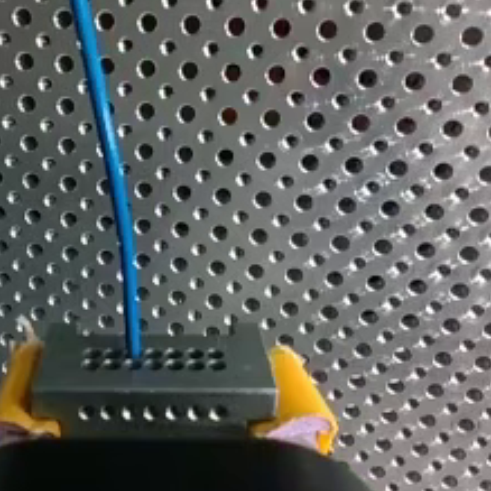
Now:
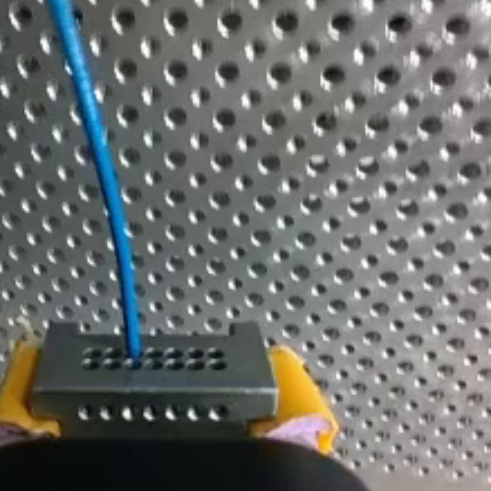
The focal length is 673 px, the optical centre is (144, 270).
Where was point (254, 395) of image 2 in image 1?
moved
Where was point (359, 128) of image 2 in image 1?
[382, 389]
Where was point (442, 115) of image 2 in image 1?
[443, 385]
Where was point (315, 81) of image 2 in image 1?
[349, 354]
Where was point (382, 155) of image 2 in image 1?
[399, 409]
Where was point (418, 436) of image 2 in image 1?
out of view
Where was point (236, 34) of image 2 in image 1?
[294, 320]
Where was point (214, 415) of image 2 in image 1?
moved
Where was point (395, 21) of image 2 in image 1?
[406, 321]
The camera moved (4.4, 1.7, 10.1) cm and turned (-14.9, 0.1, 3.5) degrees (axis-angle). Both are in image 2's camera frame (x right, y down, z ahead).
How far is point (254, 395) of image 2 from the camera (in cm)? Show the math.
Same point in image 1: it moved, so can't triangulate
Depth ≈ 11.1 cm
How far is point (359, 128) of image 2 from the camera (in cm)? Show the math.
Same point in image 1: (382, 389)
Lens distortion: small
Without the rotation = (382, 389) rotated by (14.9, -0.1, -3.5) degrees = (380, 198)
Disparity in y = 198 − 128 = 70 px
Pixels from centre = 198 − 270 = -72 px
Depth = (focal length × move down − pixels from centre × move ahead) / disparity = (673 × 1.7 − (-72) × 10.1) / 70 = (1144.1 − (-727.2)) / 70 = 1871.3 / 70 = 26.7 cm
